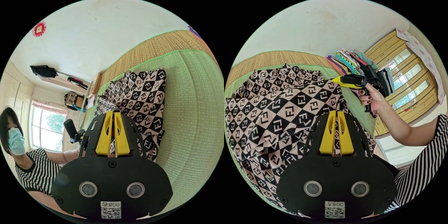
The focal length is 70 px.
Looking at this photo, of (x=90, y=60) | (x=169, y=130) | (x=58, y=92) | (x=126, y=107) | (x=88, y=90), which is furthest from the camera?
(x=58, y=92)

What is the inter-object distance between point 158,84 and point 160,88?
16 mm

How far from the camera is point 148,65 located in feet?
0.919

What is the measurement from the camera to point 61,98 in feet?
8.572

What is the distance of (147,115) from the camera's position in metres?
0.236

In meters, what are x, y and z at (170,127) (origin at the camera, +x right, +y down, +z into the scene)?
(0.193, 0.042, 0.164)

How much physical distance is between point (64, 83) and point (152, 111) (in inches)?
103.43

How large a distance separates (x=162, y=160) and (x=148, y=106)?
21.3 centimetres

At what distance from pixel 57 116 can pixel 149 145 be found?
402.0 cm

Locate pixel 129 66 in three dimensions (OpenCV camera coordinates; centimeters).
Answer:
(13.4, -37.4, 41.9)

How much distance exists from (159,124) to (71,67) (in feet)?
4.572

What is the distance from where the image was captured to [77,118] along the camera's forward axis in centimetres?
320.9

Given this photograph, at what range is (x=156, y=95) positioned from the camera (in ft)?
0.661

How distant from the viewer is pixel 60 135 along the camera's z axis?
2910 millimetres

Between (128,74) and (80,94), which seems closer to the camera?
(128,74)

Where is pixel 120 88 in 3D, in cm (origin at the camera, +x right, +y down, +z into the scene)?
(5.7, -18.4, 44.1)

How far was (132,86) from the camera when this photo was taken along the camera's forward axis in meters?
0.357

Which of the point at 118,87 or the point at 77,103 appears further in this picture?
the point at 77,103

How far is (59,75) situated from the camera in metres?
1.085

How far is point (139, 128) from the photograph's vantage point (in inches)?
9.75

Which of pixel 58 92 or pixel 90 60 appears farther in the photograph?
pixel 58 92

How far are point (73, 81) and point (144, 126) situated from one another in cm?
160.6

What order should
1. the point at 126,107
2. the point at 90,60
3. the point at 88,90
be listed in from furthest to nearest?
the point at 88,90 → the point at 90,60 → the point at 126,107
